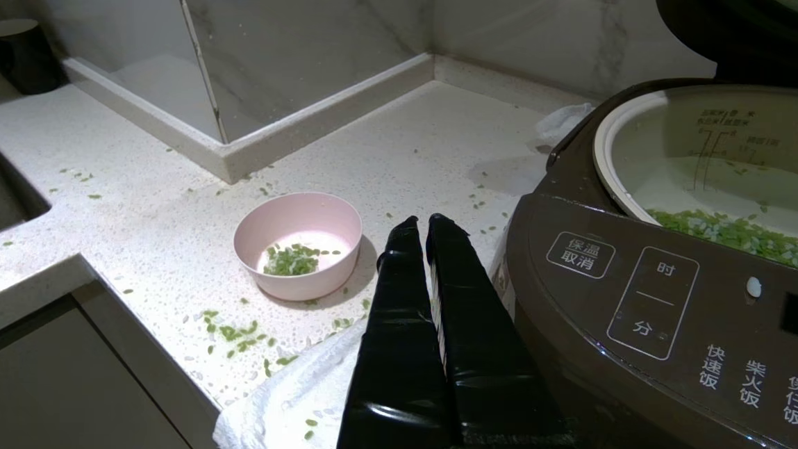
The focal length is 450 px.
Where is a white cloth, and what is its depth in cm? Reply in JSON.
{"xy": [262, 428], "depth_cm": 31.4}
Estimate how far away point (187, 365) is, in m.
0.361
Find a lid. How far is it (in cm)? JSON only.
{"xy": [768, 39], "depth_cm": 30.3}
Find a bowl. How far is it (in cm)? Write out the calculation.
Location: (311, 219)
Edge pixels: (234, 246), (358, 246)
Size in the image = 358 − 234 = 124 px
Physical size ≈ 11.6 cm
Depth = focal length × physical size / size in the image = 450 × 11.6 / 124 = 42.1 cm
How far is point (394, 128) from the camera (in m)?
0.635
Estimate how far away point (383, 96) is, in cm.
68.1
